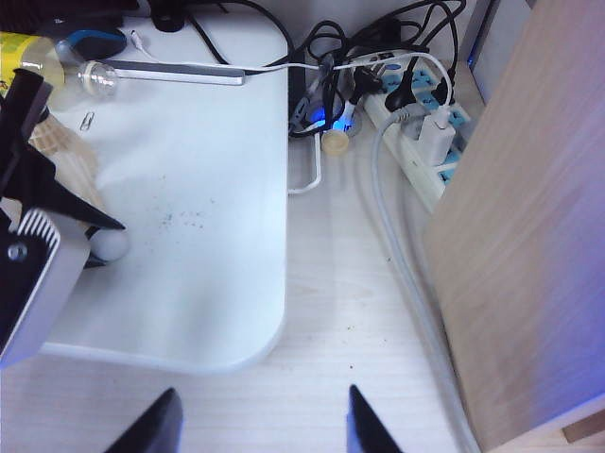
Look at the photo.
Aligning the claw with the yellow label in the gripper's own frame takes 27.0 cm to the left and 1.9 cm up.
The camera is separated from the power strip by 44.0 cm.
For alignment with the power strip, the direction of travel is right.
